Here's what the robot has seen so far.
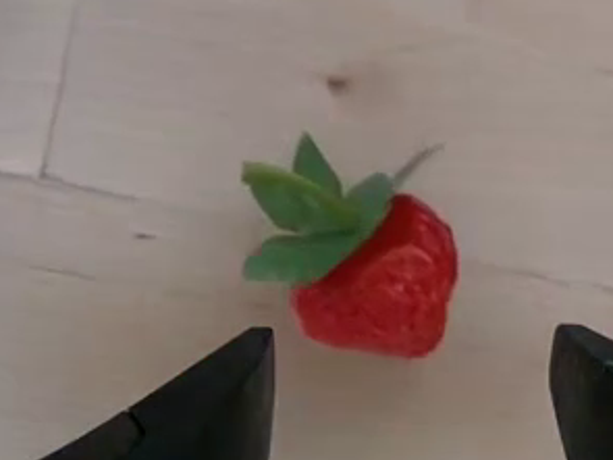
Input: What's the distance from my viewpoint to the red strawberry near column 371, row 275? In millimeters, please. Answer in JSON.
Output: {"result_mm": 113}
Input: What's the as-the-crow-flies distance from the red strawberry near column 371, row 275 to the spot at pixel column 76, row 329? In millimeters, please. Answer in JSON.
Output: {"result_mm": 62}
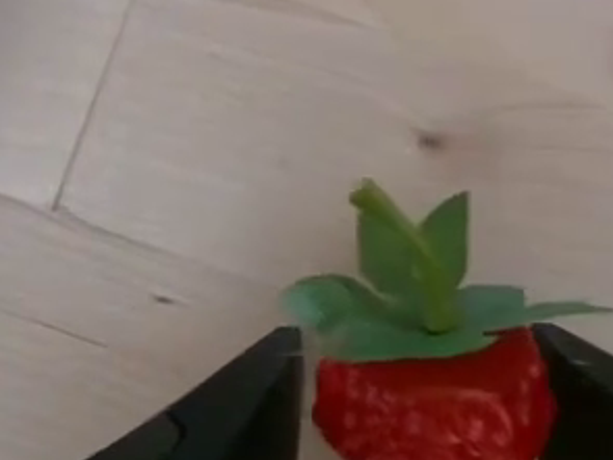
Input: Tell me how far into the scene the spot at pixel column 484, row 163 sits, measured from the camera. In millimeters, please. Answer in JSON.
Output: {"result_mm": 109}
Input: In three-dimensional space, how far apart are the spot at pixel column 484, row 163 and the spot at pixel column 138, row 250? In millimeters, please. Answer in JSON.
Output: {"result_mm": 58}
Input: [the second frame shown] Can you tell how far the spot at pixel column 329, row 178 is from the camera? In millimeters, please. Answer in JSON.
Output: {"result_mm": 109}
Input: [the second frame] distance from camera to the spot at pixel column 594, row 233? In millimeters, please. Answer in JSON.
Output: {"result_mm": 108}
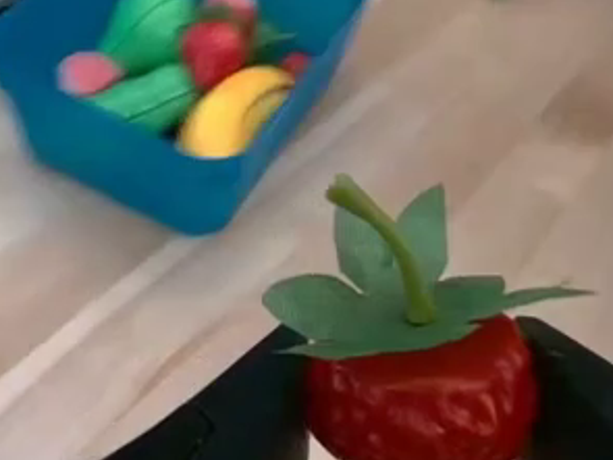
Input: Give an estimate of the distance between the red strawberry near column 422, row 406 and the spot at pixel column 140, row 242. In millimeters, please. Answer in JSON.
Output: {"result_mm": 254}
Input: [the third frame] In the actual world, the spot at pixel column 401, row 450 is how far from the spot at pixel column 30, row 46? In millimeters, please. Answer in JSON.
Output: {"result_mm": 289}
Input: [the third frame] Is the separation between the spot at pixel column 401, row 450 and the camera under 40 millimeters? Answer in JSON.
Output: {"result": false}
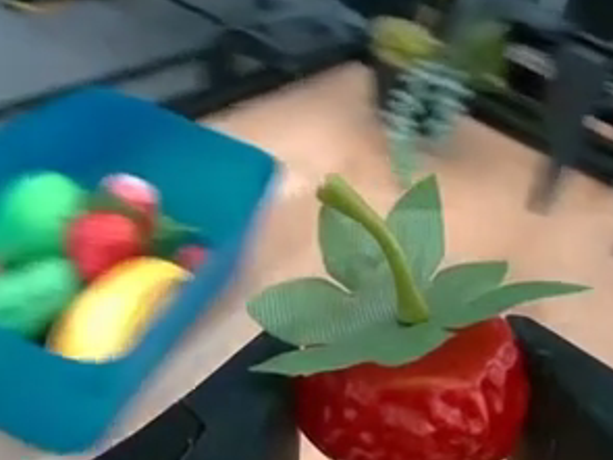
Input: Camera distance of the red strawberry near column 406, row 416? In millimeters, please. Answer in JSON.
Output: {"result_mm": 81}
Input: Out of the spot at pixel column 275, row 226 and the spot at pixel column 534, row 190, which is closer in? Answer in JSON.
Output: {"result": "spot at pixel column 275, row 226"}
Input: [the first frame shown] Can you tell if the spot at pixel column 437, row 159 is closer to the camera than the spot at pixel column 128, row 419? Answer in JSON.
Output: {"result": false}
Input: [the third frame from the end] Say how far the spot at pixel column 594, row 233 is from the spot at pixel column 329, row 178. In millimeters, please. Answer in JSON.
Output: {"result_mm": 44}
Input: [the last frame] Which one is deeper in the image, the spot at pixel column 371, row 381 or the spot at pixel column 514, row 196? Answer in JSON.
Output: {"result": "spot at pixel column 514, row 196"}
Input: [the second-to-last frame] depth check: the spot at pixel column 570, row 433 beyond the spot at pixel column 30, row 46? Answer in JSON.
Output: {"result": false}
